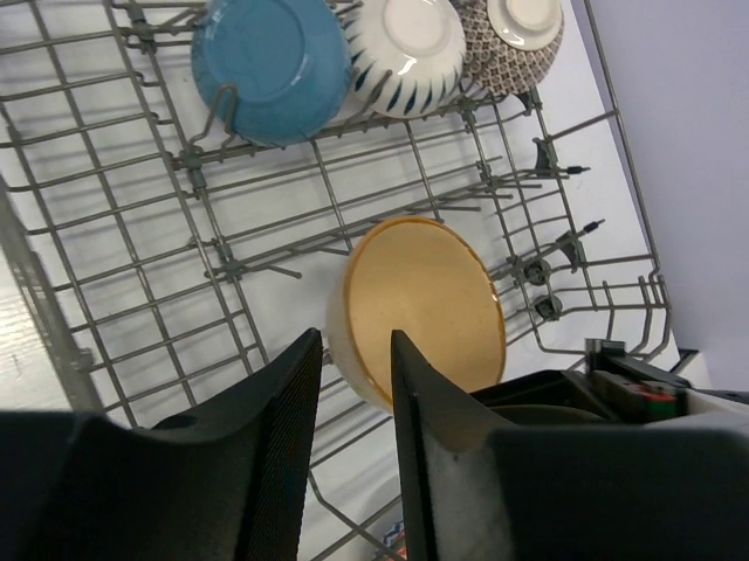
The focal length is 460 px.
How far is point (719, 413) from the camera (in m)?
0.125
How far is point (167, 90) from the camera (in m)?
0.346
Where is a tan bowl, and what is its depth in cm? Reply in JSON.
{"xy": [421, 304], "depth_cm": 26.5}
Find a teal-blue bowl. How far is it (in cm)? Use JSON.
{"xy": [272, 64], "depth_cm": 30.2}
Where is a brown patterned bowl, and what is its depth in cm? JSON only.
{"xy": [515, 41], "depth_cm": 41.4}
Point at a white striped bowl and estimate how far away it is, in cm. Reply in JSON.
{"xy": [404, 53], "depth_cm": 35.3}
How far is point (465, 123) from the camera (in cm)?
51.2
